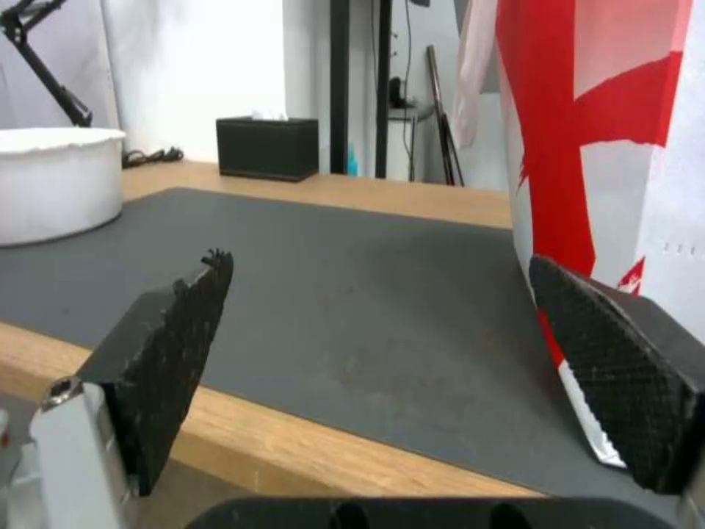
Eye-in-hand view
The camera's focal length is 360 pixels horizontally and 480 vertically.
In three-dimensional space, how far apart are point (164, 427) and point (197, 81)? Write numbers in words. forty inches
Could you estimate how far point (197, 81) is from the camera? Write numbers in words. thirty-seven inches
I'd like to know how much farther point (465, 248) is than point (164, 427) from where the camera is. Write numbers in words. fifteen inches
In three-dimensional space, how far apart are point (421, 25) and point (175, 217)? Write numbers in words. one hundred seven inches
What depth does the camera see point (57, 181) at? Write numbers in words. seventeen inches
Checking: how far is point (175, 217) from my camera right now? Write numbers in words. twenty-two inches
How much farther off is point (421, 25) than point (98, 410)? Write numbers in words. one hundred seven inches
